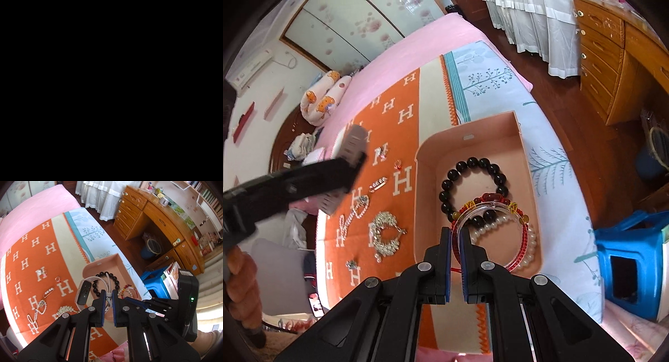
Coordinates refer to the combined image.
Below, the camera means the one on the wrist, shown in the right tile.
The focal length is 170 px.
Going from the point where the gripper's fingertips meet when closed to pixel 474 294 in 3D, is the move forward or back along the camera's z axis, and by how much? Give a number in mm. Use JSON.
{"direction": "back", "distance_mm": 64}

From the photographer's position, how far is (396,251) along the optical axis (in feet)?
0.819

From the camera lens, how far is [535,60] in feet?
3.487

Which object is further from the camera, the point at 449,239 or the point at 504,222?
the point at 504,222

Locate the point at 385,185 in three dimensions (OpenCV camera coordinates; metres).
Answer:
(-0.128, -0.013, 0.308)

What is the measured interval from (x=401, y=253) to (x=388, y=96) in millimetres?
470

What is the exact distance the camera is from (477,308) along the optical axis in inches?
6.70

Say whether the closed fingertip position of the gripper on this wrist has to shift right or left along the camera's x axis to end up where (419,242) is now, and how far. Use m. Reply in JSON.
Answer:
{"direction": "left", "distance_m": 0.039}

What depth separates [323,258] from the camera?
37.2 centimetres

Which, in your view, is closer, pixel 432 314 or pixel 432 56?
pixel 432 314

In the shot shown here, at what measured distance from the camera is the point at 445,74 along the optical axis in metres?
0.347

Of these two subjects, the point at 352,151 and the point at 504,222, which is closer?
the point at 352,151

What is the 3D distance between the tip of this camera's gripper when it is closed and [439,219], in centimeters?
9.7

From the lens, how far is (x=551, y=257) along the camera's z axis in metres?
0.155

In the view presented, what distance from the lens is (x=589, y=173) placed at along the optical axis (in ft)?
2.294

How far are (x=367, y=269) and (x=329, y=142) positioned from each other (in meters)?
1.240

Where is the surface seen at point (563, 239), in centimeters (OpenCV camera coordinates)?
(12.1, 5.4, 15.5)

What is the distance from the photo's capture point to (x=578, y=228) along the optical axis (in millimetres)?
150

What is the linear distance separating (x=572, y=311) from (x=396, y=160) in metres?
0.333

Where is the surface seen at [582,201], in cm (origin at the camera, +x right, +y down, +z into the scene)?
(15.0, 1.1, 15.6)

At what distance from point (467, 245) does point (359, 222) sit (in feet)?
0.983

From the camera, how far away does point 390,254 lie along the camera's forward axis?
0.829 feet

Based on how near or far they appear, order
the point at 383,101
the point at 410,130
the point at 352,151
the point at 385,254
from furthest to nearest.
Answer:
the point at 383,101 > the point at 410,130 > the point at 385,254 > the point at 352,151

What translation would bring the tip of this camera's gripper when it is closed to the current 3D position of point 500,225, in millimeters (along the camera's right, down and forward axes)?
(54, 2, 62)

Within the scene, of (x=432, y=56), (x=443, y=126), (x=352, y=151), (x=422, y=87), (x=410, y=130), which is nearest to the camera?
(x=352, y=151)

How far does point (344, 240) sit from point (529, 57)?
1831mm

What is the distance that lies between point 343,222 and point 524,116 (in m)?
0.436
